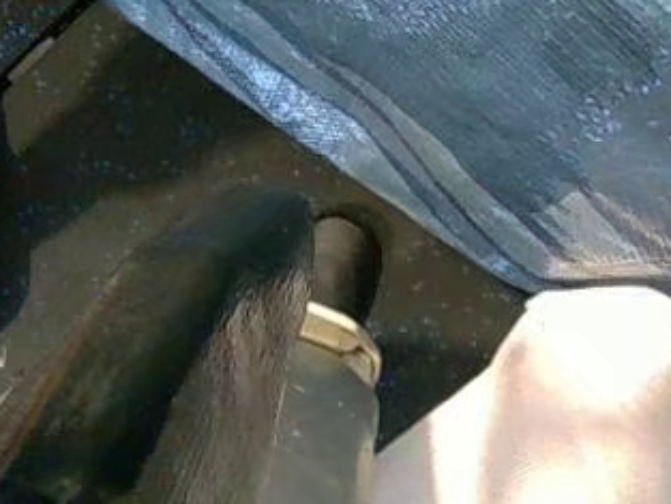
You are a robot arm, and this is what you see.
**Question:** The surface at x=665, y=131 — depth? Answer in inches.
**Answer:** Estimated at 6.1 in.

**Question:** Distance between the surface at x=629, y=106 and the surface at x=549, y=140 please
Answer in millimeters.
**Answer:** Somewhere around 36 mm.

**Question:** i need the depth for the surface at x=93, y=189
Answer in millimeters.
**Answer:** 645 mm from the camera.

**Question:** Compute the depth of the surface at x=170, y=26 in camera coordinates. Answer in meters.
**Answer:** Roughly 0.345 m from the viewpoint.

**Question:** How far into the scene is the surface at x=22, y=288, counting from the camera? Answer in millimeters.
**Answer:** Around 662 mm.

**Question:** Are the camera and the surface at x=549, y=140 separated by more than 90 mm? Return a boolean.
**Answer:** true

